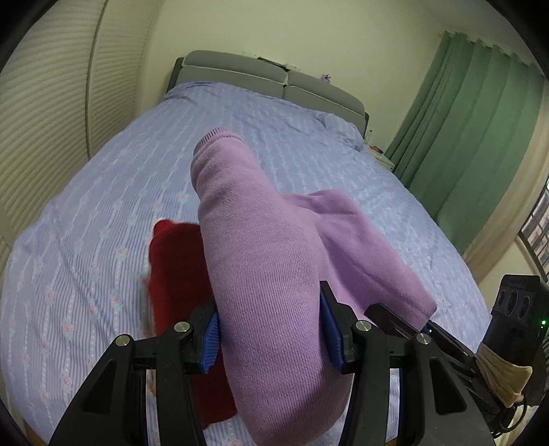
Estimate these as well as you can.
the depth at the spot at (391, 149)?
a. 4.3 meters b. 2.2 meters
b

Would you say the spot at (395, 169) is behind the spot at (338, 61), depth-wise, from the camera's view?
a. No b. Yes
b

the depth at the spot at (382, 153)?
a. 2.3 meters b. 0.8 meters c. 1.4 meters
a

